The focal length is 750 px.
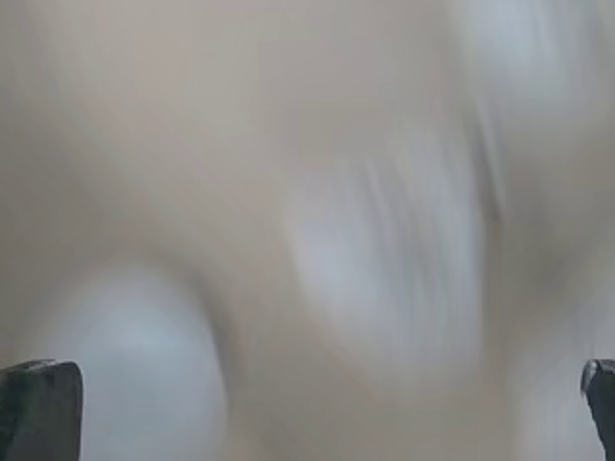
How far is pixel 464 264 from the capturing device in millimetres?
253

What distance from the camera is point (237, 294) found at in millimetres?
260

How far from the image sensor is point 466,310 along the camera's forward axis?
24.3cm

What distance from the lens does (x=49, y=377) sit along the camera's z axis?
3.33 inches
